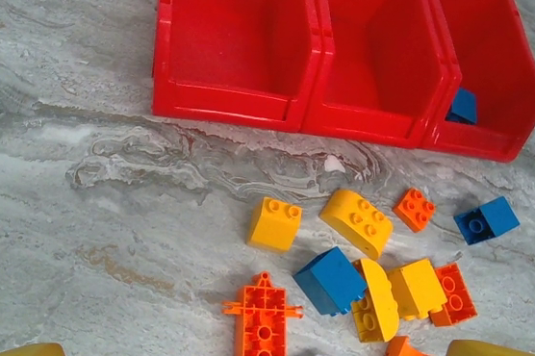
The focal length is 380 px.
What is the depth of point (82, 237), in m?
0.264
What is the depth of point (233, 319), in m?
0.277
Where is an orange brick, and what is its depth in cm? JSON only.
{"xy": [415, 211], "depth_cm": 35.2}
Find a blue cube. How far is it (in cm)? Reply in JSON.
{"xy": [490, 220], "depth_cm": 34.6}
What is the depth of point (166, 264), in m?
0.276
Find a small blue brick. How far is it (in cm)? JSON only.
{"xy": [330, 281], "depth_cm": 27.7}
